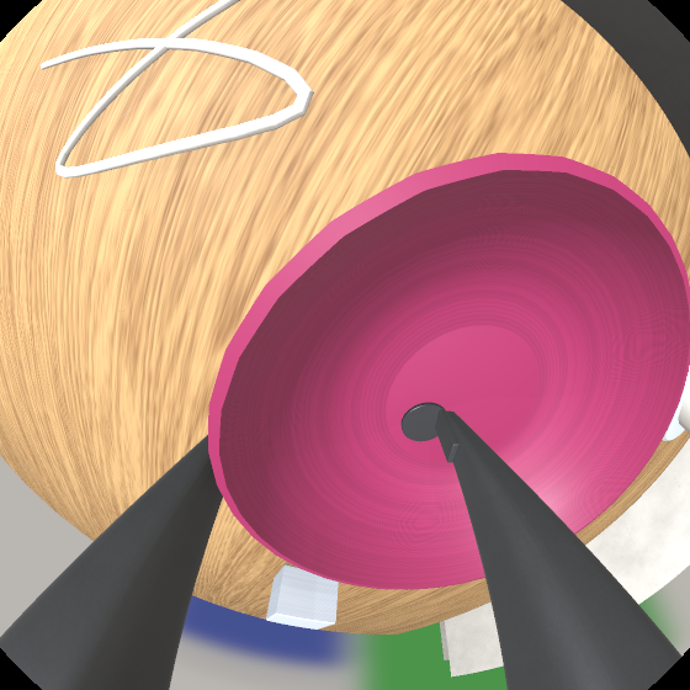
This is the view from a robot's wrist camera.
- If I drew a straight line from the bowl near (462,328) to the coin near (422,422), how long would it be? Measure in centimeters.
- roughly 4.2 cm
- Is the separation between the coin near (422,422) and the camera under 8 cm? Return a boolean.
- False
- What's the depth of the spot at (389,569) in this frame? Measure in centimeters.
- The depth is 10.5 cm.
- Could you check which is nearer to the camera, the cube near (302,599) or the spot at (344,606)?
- The nearer one is the cube near (302,599).
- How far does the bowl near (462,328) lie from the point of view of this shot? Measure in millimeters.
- Roughly 96 mm.
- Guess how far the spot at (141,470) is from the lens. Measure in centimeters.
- Maybe 14.9 cm.
